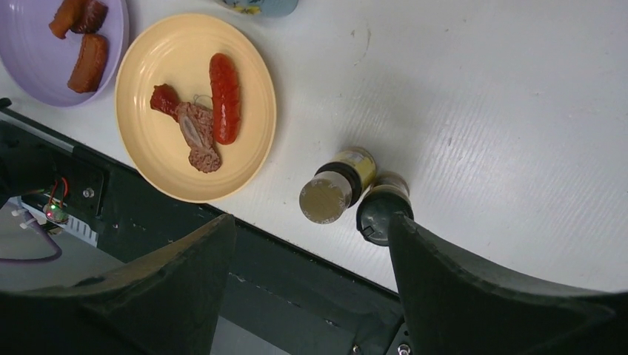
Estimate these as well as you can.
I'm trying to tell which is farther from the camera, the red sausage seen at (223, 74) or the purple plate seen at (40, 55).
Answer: purple plate
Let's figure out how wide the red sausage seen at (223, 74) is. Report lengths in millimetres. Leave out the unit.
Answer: 27
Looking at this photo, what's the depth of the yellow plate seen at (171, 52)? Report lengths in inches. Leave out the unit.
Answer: 13.9
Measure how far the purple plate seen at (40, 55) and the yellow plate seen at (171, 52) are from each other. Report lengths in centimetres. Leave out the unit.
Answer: 19.9
